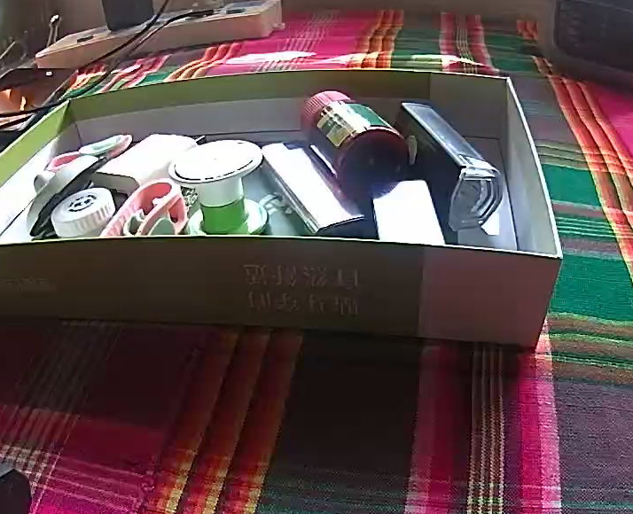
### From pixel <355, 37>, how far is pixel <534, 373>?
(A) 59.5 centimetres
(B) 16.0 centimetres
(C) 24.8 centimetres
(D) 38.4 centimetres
(D)

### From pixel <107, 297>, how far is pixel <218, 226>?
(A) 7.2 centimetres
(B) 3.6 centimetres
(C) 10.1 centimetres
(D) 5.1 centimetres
(D)

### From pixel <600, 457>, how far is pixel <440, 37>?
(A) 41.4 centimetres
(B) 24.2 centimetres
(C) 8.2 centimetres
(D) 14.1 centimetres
(A)

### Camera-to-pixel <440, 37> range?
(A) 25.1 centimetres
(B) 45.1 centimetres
(B)

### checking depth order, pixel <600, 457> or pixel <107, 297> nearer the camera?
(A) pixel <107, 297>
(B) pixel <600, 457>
(B)

